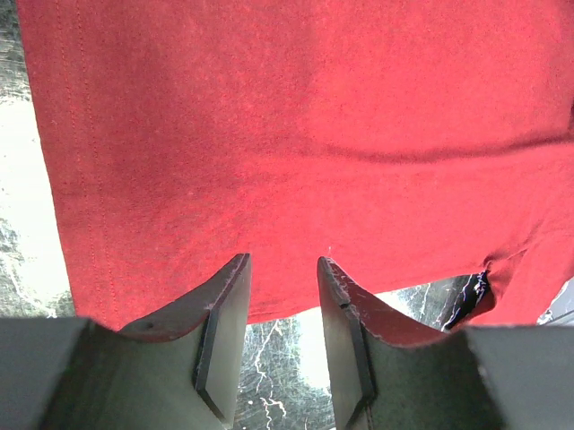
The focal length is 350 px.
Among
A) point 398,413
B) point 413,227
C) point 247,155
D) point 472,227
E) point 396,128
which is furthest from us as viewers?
point 472,227

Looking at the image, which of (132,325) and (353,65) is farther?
(353,65)

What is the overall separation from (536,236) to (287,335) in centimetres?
29.9

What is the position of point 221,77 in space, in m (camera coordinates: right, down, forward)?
(-0.034, -0.072, 0.177)

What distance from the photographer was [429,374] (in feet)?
0.15

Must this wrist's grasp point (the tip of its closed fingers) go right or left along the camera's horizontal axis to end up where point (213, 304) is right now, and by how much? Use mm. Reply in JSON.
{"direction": "left", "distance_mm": 17}

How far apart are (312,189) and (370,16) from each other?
0.11 metres

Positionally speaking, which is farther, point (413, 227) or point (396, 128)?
point (413, 227)

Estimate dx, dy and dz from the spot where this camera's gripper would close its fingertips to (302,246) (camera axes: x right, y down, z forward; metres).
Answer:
(0.012, 0.001, 0.095)

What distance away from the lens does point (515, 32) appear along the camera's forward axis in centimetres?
24.8

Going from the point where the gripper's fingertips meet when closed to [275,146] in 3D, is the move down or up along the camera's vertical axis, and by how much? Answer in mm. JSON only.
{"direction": "up", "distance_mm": 61}

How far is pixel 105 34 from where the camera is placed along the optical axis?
14.9cm

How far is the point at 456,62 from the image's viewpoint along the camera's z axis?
236 millimetres

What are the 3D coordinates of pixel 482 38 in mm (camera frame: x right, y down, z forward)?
(134, -124, 238)

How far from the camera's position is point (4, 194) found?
0.16 meters

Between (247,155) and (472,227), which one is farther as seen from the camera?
(472,227)

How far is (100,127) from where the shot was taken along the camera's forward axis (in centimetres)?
16.2

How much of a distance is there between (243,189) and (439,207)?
0.17 m

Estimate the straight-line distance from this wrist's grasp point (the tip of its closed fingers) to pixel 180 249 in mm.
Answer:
84

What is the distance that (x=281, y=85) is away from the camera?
0.19 metres

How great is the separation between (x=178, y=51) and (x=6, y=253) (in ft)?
0.42

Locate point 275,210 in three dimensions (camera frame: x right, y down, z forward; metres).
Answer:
(-0.008, -0.005, 0.223)

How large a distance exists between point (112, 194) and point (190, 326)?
13.1cm

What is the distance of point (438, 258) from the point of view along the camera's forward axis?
31.7cm

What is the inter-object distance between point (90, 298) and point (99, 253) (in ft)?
0.10

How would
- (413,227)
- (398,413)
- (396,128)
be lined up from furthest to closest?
1. (413,227)
2. (396,128)
3. (398,413)

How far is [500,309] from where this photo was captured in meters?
0.39
